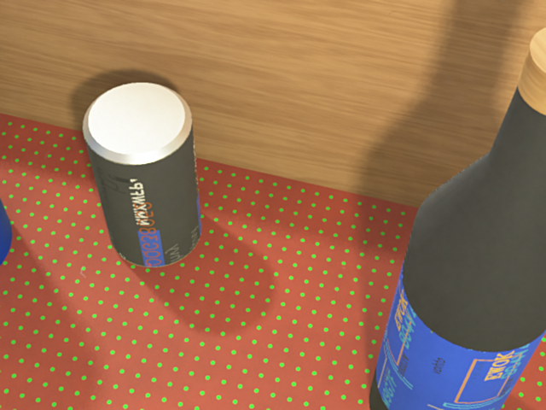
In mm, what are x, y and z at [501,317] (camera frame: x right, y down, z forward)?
(98, 48, 361)

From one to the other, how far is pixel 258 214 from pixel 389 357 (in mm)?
192

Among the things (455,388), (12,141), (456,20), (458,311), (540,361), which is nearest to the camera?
(458,311)

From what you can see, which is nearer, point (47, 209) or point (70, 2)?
point (70, 2)

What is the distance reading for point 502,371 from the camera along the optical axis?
40.7 centimetres

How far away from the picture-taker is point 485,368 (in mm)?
401

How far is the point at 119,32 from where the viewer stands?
0.56 meters

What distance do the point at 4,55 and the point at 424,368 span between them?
0.38 m

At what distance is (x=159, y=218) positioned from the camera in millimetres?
538

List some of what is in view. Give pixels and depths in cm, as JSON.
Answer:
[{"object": "can", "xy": [145, 172], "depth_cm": 49.8}]

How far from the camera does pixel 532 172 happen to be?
1.040ft

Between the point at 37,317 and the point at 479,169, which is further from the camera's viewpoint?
the point at 37,317

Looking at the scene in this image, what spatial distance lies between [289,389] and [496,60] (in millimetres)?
240

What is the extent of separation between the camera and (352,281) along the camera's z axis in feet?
1.91

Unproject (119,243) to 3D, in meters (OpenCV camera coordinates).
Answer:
(-0.105, 0.027, 0.573)

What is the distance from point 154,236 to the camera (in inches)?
21.74

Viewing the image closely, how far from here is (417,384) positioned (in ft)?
1.44

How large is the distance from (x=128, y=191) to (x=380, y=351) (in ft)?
0.59
